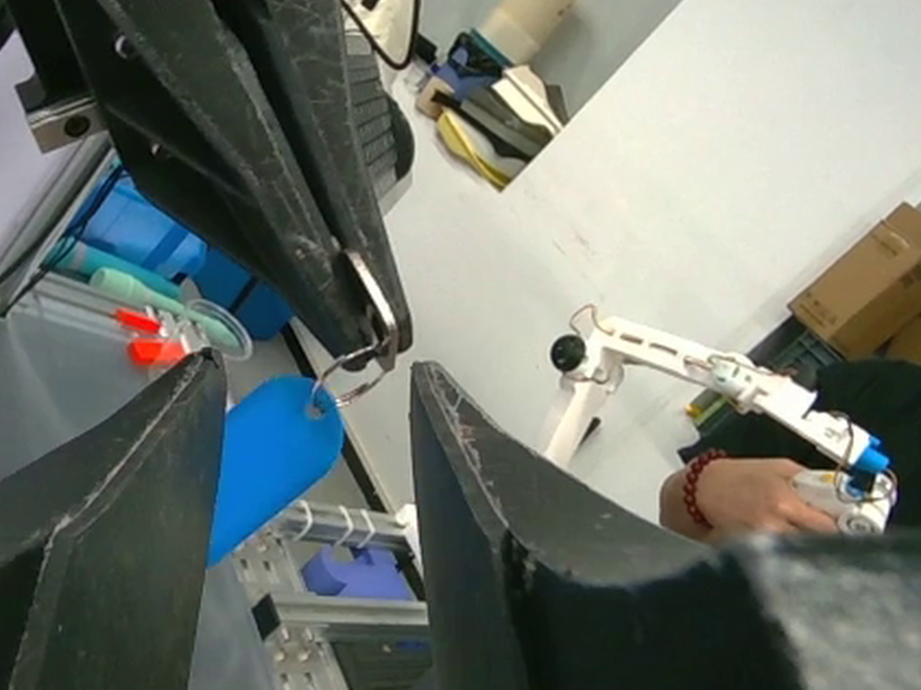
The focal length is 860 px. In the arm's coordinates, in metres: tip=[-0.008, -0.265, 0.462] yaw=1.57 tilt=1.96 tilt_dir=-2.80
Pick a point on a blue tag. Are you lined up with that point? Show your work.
Blue tag: pixel (284, 437)
Spot straight below the gripper: (274, 413)
Offset right in the picture ≈ 0.004 m
Offset up in the picture ≈ -0.001 m
Picture right, in the arm's axes = (cos(yaw), sin(yaw)) = (cos(1.57), sin(1.57)) = (0.001, 1.000)
Picture up, in the arm's axes = (-sin(yaw), cos(yaw)) = (-1.000, 0.001)
Move = offset right × picture right + offset up × picture up = 0.004 × (0.001, 1.000) + (-0.001) × (-1.000, 0.001) = (0.001, 0.004) m
Target = tip + move = (-0.008, -0.265) + (0.001, 0.004) = (-0.007, -0.261) m
Distance to move = √(0.001² + 0.004²) = 0.004 m
Lined up (within 0.02 m)? 0.004 < 0.02, so yes
